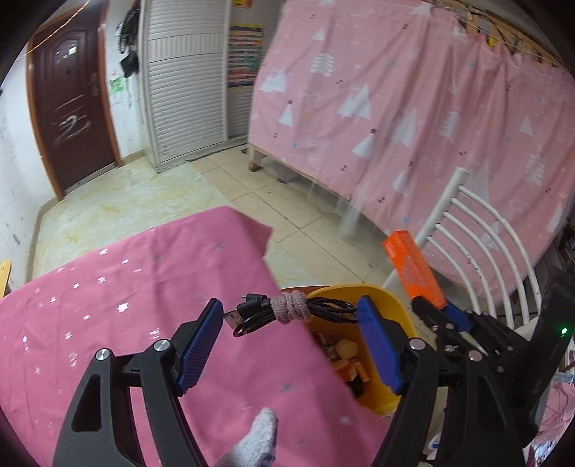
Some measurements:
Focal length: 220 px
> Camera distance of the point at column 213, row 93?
1.554 metres
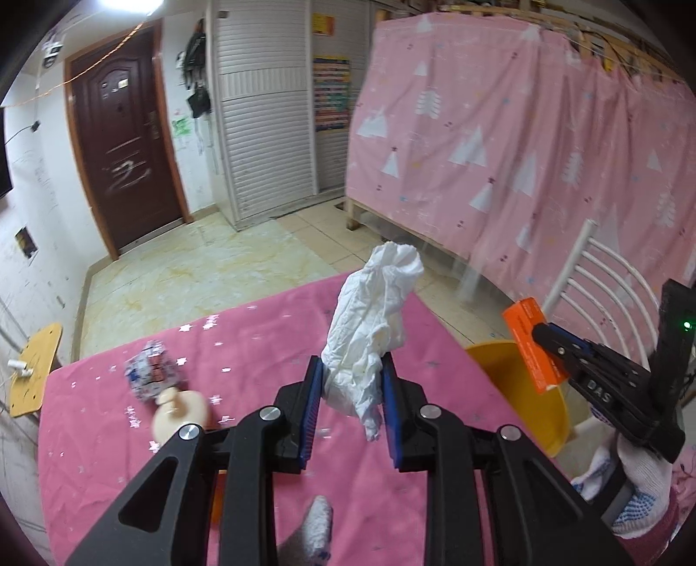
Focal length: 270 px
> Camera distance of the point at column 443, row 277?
1.502 metres
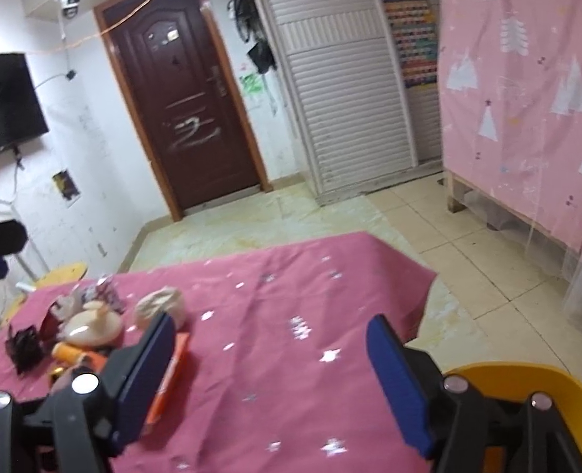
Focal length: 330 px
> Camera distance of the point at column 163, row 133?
2.453 metres
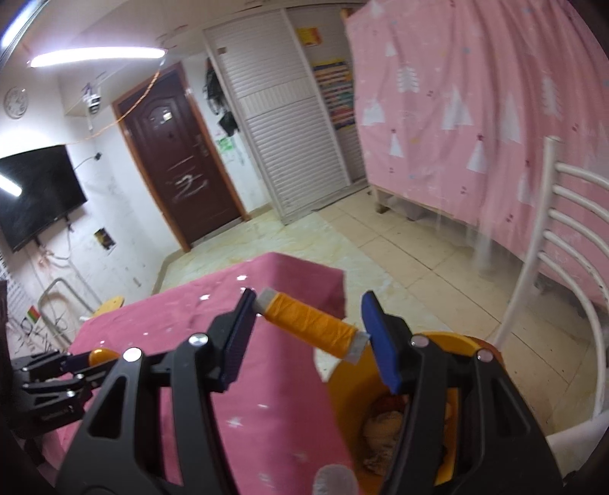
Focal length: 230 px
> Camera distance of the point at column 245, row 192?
2.564 metres
